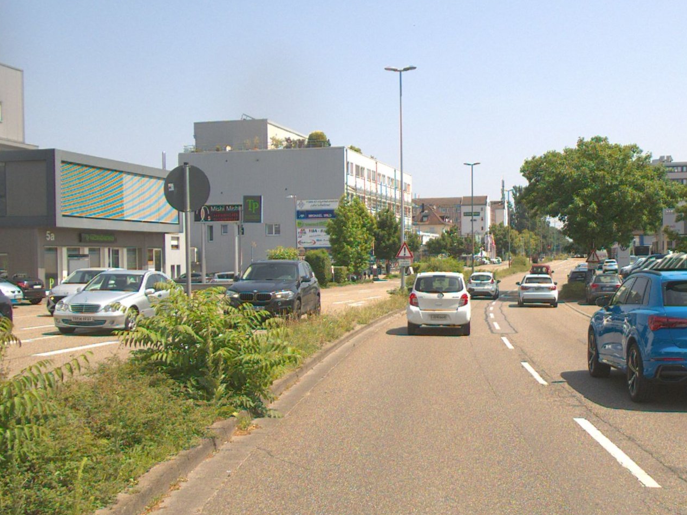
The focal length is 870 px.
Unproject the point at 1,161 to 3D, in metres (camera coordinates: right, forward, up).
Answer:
(-17.25, 46.08, 4.63)

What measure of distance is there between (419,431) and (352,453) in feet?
3.77

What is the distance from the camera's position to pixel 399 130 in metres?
40.4

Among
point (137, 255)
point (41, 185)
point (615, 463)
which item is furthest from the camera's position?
point (137, 255)

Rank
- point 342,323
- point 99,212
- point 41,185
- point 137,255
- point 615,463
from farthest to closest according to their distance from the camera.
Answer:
point 137,255, point 99,212, point 41,185, point 342,323, point 615,463

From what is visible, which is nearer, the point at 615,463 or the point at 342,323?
the point at 615,463

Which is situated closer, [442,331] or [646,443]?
[646,443]

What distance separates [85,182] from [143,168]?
5763mm

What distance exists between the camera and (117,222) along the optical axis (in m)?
50.5

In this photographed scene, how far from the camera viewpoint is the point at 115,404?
283 inches

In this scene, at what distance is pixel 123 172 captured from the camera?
168 ft

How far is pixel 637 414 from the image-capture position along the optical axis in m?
9.37

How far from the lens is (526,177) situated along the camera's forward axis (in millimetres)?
55746

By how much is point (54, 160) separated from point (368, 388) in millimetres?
37156

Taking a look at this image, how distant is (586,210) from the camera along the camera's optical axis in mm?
45368

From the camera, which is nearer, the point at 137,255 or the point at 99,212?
the point at 99,212

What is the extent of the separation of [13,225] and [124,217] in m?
6.83

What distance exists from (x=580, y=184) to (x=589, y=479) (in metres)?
40.9

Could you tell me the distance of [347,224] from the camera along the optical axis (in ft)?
261

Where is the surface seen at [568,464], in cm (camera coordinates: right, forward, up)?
(179, 681, -157)

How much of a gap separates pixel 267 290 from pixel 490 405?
534 inches

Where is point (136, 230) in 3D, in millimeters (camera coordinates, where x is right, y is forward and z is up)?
(-12047, 52446, 1500)

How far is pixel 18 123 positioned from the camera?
57497 mm
